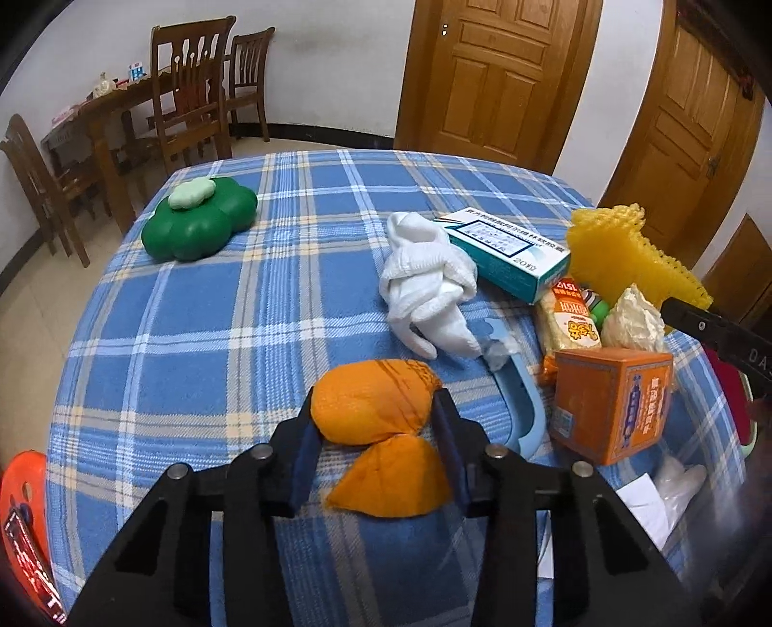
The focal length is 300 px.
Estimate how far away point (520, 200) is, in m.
0.283
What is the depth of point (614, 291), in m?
0.151
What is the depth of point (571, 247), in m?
0.158
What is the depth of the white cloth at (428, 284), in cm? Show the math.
Physical size ≈ 4.8 cm
Opposite edges: (379, 287), (476, 282)
Size in the image = √((476 - 379)² + (287 - 282)²) = 97 px
Depth = focal length · physical size / size in the image = 300 · 4.8 / 97 = 14.8 cm
